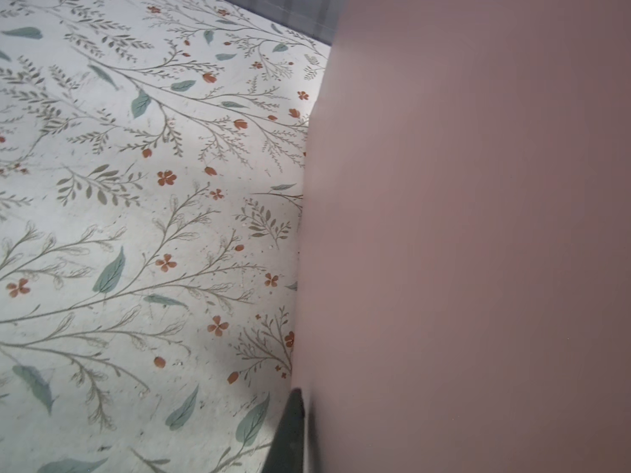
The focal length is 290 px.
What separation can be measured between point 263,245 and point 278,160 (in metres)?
0.101

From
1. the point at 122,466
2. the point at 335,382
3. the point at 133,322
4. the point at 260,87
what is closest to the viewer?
the point at 335,382

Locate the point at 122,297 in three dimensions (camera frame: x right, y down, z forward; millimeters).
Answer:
(-137, 41, 202)

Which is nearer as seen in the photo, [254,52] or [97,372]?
[97,372]

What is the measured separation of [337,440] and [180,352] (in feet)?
0.529

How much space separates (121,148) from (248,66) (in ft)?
0.650

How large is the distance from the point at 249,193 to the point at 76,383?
0.182 metres

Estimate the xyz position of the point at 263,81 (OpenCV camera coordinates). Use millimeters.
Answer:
(-68, -186, 371)

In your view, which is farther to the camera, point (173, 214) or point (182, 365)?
point (173, 214)

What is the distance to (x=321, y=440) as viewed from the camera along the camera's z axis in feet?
0.288

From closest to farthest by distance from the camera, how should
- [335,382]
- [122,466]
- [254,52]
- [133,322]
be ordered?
1. [335,382]
2. [122,466]
3. [133,322]
4. [254,52]

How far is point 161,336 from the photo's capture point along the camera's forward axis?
19.8 centimetres

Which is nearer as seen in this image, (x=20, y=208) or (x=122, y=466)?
(x=122, y=466)

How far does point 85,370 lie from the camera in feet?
0.576

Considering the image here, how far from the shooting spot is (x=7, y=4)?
0.295 metres

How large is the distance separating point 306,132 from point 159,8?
24.9cm

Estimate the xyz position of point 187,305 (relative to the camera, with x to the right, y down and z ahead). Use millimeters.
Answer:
(-96, 48, 212)

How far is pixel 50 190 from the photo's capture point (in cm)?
22.0

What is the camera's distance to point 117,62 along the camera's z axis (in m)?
0.306

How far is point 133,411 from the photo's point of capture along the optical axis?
17.4 cm

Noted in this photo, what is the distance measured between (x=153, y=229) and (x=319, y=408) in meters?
0.200

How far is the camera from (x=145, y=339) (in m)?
0.194

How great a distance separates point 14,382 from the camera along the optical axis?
163 millimetres
